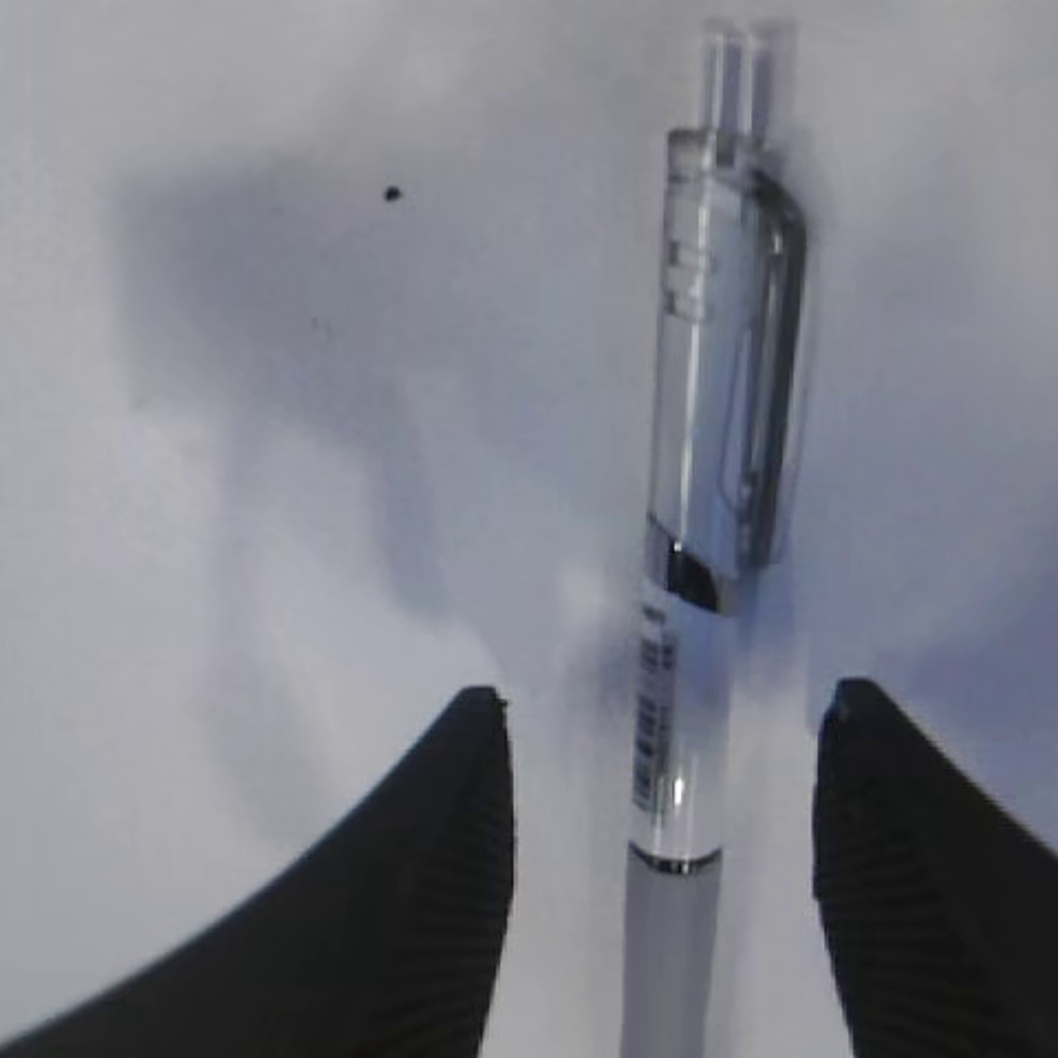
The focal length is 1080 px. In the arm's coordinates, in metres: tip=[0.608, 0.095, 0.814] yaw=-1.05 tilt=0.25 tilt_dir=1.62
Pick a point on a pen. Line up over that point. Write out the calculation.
Pen: pixel (735, 230)
Spot straight below the gripper: (661, 700)
Gap right in the picture ≈ 0.007 m
Gap up in the picture ≈ 0.052 m
Picture right, in the arm's axes = (cos(yaw), sin(yaw)) = (cos(-1.05), sin(-1.05)) = (0.498, -0.867)
Picture up, in the arm's axes = (-sin(yaw), cos(yaw)) = (0.867, 0.498)
Move = gap right × picture right + gap up × picture up = 0.007 × (0.498, -0.867) + 0.052 × (0.867, 0.498) = (0.049, 0.020) m
New position = tip + move = (0.608, 0.095) + (0.049, 0.020) = (0.657, 0.115) m
Distance to move = √(0.049² + 0.020²) = 0.053 m
Lined up before the move (within 0.02 m)? 0.053 ≥ 0.02, so no
